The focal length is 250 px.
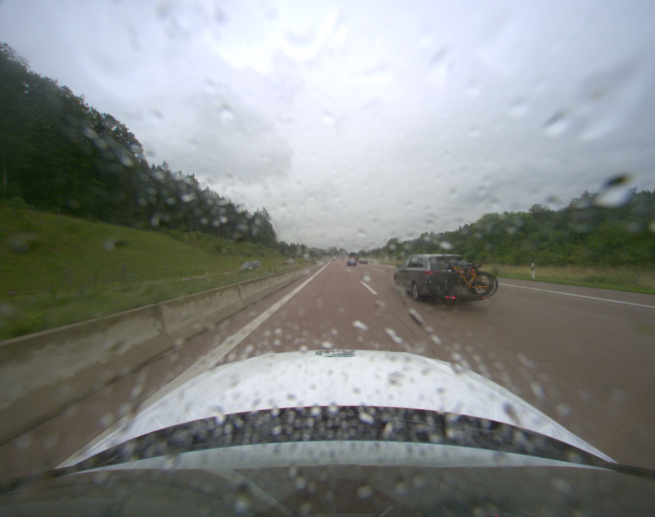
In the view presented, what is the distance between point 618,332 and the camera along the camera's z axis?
480 cm

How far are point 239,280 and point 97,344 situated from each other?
529 centimetres

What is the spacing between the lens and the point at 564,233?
3092cm

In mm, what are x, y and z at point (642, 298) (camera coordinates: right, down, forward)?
(10546, 1399, 8326)

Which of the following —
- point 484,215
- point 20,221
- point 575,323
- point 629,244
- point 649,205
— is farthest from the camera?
point 649,205

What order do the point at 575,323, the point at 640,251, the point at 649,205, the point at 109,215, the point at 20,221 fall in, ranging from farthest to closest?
the point at 649,205
the point at 109,215
the point at 20,221
the point at 640,251
the point at 575,323

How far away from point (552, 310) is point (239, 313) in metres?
8.67

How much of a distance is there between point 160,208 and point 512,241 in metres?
89.3

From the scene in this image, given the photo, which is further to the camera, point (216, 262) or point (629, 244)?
point (216, 262)

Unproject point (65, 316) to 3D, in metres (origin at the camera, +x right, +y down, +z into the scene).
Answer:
(-3.33, 0.74, 3.06)

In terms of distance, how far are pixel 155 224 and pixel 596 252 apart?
9271 centimetres

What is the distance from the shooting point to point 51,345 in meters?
2.68

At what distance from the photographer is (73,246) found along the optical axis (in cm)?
3254

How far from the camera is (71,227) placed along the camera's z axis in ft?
128

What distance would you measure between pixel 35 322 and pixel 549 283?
18.1 meters

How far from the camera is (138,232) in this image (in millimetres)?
54359

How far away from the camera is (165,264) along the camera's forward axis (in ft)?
136

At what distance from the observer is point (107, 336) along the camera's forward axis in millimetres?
3290

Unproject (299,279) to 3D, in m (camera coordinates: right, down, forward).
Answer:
(-2.47, 1.67, 18.36)

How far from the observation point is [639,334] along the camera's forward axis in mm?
4640

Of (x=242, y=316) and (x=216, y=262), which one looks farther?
(x=216, y=262)

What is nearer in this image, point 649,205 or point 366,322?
point 366,322

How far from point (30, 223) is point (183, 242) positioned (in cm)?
3470
